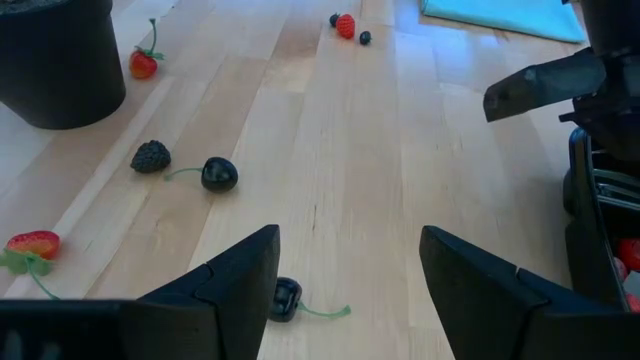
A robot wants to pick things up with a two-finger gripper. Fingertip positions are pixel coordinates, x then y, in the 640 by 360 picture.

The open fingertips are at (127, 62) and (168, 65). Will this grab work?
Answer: Yes

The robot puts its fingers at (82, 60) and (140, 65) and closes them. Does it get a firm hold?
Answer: No

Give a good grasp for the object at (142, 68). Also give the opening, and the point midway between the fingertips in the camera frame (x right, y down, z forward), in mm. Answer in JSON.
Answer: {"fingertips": [[124, 62], [170, 66]], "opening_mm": 44, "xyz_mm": [-170, -116, 312]}

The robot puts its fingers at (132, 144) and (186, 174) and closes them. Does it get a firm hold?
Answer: Yes

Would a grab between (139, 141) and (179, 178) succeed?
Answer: Yes

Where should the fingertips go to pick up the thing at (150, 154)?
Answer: [[134, 184], [170, 144]]

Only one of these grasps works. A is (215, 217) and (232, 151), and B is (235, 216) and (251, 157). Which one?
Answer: A

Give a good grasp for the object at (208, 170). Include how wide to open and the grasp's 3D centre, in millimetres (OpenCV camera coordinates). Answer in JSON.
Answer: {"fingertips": [[190, 178], [252, 184]], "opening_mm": 44, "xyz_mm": [-74, -1, 237]}

